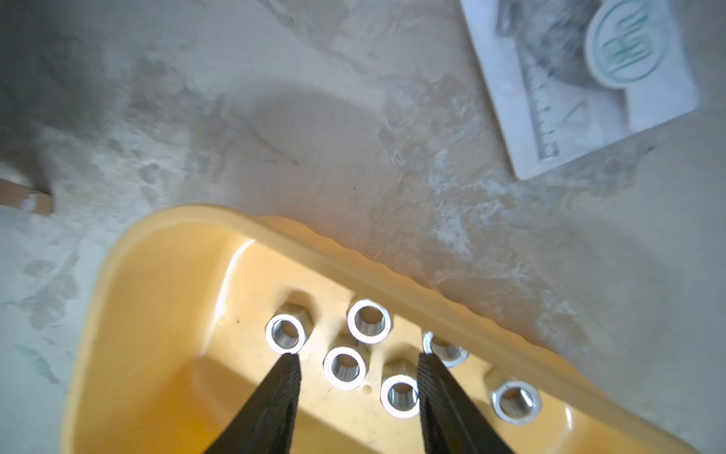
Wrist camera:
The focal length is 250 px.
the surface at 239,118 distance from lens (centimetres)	15.2
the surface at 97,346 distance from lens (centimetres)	11.2
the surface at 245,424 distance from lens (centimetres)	6.3
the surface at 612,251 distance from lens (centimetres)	13.2
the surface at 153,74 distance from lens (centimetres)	15.7
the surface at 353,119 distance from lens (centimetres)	14.1
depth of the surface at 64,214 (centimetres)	18.0
